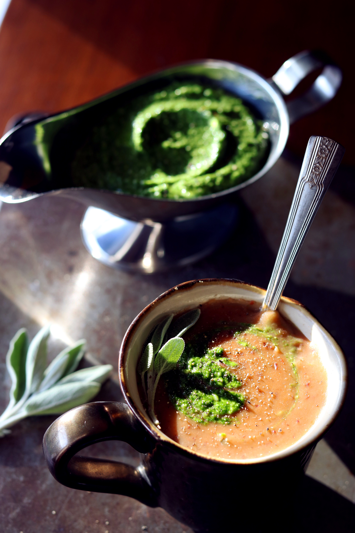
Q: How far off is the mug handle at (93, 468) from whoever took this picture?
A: 324 mm
